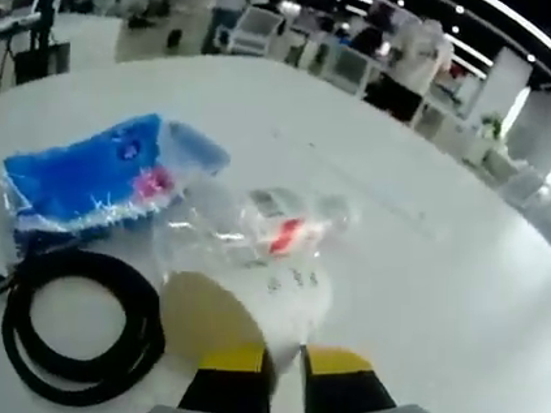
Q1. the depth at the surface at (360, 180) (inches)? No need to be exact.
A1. 15 inches

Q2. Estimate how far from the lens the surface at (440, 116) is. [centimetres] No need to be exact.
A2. 239 centimetres

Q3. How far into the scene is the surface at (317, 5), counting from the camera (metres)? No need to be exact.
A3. 2.65 metres

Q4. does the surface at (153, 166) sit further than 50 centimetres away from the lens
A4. no

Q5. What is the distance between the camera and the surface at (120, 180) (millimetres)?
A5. 187 millimetres

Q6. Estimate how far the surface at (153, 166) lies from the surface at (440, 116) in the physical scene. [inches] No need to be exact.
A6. 117 inches

